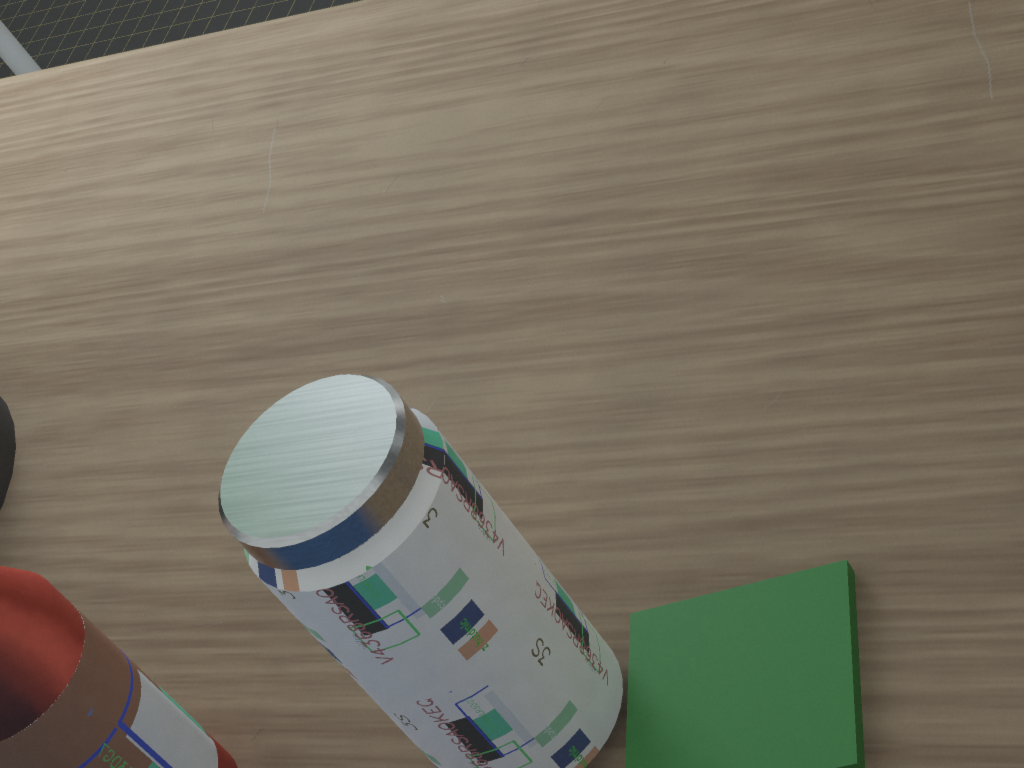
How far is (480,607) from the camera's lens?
63.4 centimetres

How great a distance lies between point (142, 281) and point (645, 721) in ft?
1.362

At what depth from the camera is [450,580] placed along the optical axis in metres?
0.623

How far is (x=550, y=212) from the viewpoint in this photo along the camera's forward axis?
0.889 meters

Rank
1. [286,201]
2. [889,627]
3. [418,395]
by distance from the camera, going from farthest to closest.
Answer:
1. [286,201]
2. [418,395]
3. [889,627]

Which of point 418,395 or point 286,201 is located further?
point 286,201

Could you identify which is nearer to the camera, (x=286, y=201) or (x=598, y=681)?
(x=598, y=681)

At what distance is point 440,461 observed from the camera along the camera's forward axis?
0.621 meters

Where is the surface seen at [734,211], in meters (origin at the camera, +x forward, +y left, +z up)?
(0.835, -0.087, 0.067)

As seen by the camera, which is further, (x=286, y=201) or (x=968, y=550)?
(x=286, y=201)

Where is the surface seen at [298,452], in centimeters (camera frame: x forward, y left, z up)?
(62.3, 6.2, -2.0)

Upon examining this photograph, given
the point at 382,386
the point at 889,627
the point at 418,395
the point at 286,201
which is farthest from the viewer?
the point at 286,201

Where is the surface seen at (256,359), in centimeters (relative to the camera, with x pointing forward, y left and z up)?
(92.0, 11.0, 1.1)

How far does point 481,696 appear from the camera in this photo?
2.133 feet

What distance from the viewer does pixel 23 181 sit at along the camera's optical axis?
1.118 m

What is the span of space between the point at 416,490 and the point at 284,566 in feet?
0.142

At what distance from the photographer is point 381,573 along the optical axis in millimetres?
609

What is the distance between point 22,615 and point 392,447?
0.154 meters

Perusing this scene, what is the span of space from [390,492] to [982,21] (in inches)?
14.33

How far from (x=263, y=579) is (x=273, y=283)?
0.343 meters

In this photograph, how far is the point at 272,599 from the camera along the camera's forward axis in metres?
0.816

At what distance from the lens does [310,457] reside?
0.619 metres

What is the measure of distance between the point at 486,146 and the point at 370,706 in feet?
0.949
